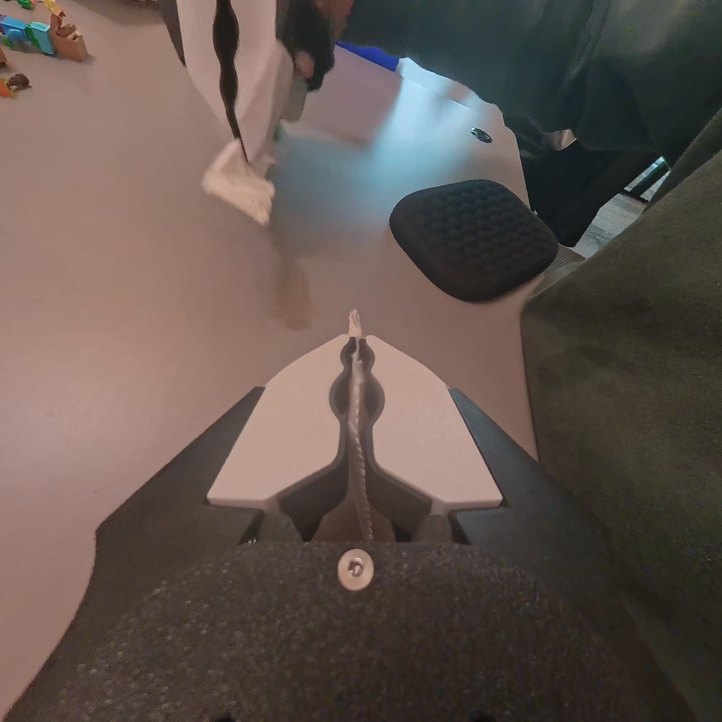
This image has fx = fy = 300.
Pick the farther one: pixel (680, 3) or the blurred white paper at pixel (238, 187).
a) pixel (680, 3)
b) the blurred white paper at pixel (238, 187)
a)
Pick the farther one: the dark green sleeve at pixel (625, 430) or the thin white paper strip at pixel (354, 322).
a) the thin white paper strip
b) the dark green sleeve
b)
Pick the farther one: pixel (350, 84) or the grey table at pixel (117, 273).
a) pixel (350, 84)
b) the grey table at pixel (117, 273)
a)
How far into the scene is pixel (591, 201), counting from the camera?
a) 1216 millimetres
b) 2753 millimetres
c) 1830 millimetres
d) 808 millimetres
d)
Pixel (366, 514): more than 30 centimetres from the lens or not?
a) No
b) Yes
a)
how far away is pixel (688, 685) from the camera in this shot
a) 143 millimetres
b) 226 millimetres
a)
